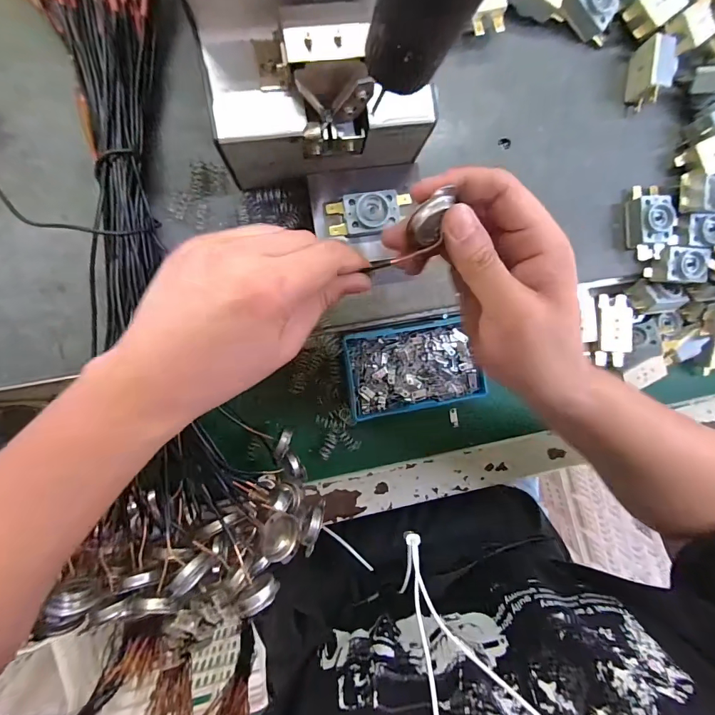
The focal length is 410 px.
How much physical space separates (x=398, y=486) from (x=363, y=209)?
234mm

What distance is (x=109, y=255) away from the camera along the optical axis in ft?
0.89

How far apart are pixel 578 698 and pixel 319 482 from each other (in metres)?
0.22

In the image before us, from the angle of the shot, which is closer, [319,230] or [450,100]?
[319,230]

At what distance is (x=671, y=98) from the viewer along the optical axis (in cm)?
32.7

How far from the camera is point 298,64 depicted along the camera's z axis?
0.20 metres

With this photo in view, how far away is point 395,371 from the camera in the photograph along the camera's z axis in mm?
339

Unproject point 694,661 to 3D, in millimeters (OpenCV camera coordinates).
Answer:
(182, 164, 219)

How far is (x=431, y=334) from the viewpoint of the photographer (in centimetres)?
33.6

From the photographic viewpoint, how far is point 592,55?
1.037 ft

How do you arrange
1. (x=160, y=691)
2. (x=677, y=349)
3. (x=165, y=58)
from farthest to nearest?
(x=160, y=691) > (x=677, y=349) > (x=165, y=58)

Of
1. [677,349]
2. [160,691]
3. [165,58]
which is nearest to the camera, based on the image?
[165,58]

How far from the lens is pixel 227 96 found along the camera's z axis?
0.22m

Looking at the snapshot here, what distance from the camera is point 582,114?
1.046ft

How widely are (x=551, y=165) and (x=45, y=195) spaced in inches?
14.82

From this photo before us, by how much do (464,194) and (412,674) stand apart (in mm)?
262

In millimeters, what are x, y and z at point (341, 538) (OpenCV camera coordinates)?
(-13, 163, 371)

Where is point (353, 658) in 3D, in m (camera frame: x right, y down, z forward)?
(-0.002, 0.182, 0.249)

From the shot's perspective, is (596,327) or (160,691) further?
(160,691)

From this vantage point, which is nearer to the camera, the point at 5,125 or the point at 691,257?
the point at 5,125

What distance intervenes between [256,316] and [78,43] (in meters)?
0.23

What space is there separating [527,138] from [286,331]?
0.26 metres

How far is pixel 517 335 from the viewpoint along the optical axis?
7.25 inches
